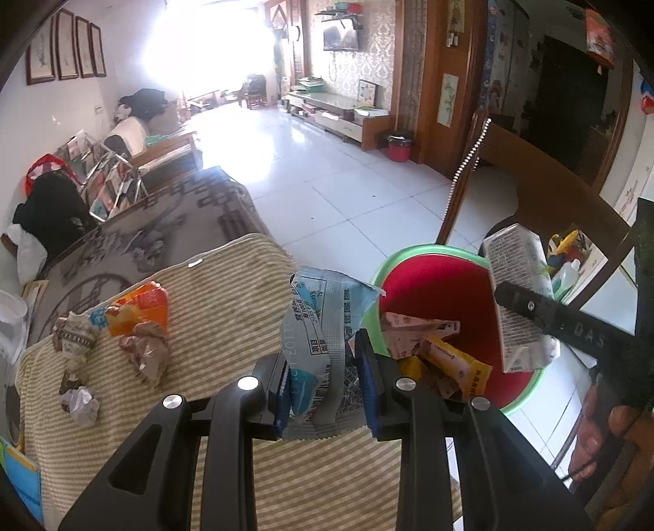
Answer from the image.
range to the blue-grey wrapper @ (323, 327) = 4.0 inches
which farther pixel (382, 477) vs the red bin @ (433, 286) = the red bin @ (433, 286)
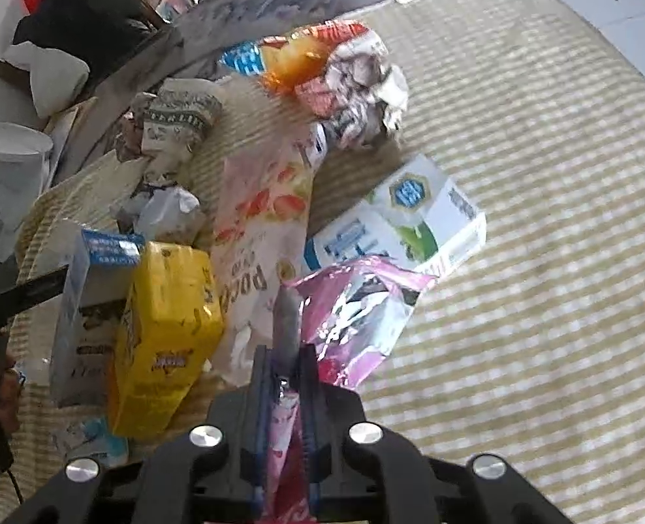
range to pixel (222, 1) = 21.9 inches
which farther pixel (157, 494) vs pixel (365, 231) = pixel (365, 231)
